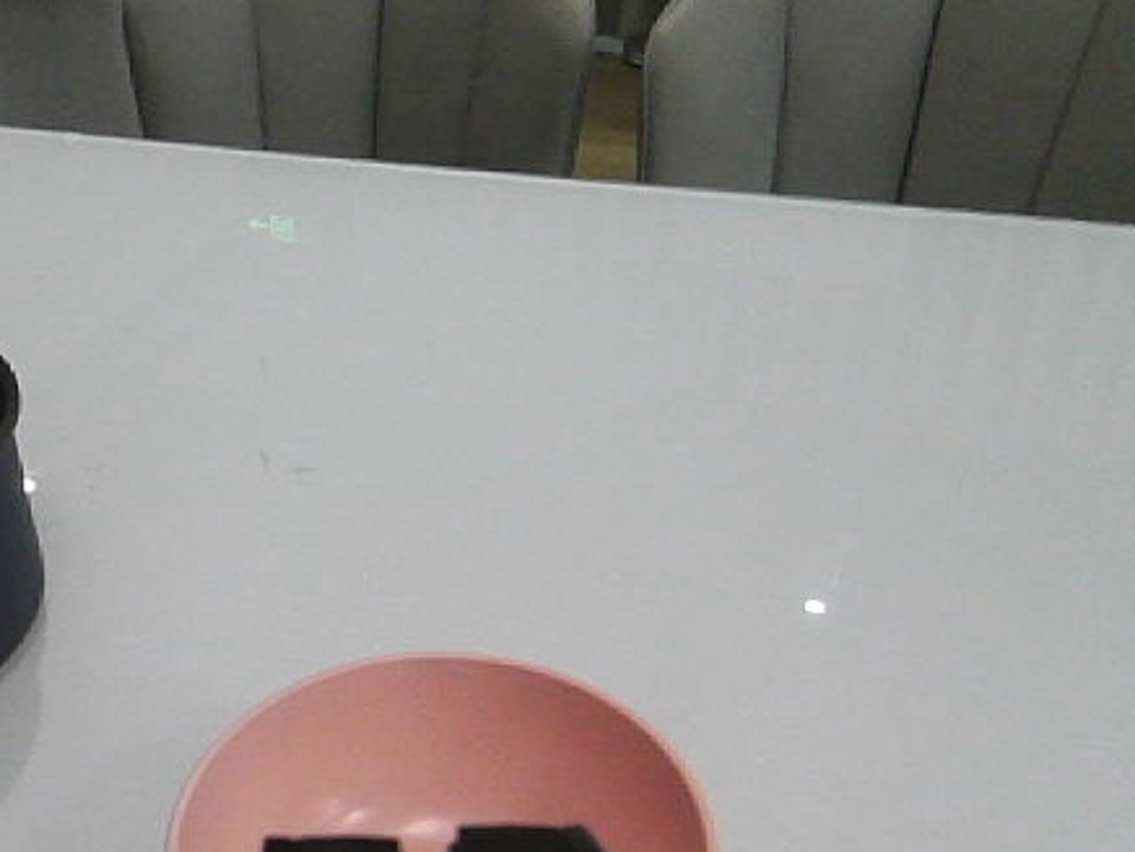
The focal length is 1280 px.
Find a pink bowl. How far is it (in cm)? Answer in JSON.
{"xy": [409, 749], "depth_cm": 37.1}
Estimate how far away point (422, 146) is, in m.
1.33
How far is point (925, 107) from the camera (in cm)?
115.0
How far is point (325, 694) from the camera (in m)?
0.36
